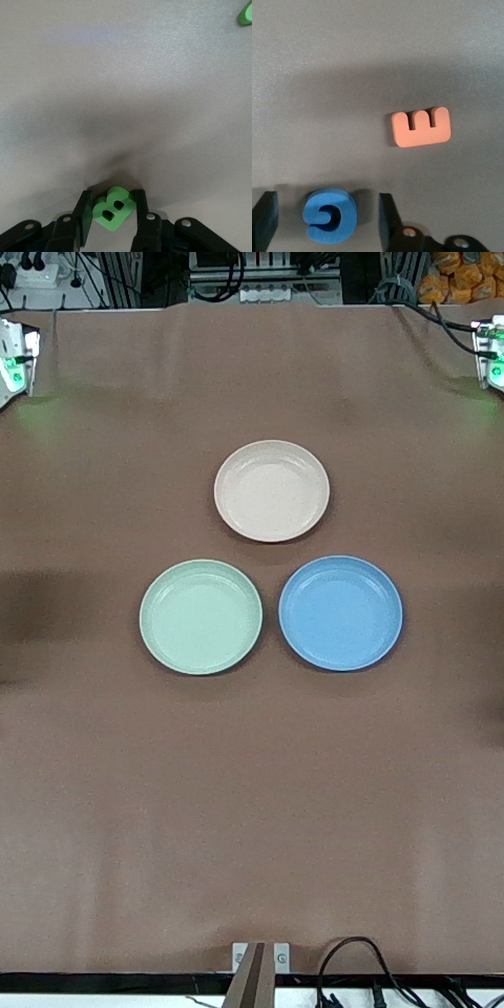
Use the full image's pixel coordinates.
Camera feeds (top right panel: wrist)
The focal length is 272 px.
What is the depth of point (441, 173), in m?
0.165
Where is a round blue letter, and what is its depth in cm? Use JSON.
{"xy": [330, 215], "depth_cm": 16.0}
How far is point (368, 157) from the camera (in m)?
0.164
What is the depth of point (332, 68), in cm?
15.9
